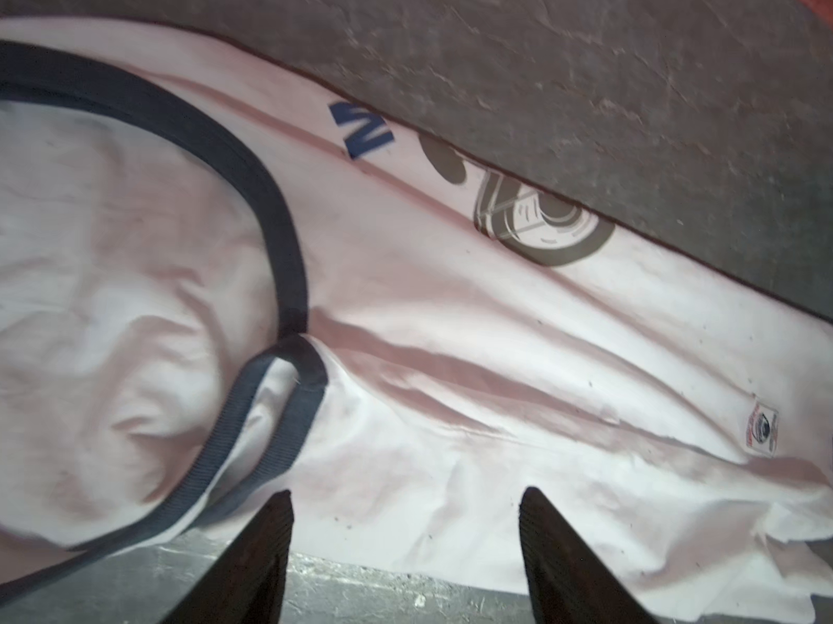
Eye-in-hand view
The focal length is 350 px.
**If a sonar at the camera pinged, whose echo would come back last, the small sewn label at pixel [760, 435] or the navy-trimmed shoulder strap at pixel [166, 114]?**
The small sewn label

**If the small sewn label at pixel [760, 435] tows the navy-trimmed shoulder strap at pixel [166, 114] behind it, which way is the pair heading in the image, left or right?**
Right

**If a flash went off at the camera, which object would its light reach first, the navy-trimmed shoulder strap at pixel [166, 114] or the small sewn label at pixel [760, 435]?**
The navy-trimmed shoulder strap

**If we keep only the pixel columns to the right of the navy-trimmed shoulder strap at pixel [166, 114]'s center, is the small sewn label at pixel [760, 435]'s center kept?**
Yes

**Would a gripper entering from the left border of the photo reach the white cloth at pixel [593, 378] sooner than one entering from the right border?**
No

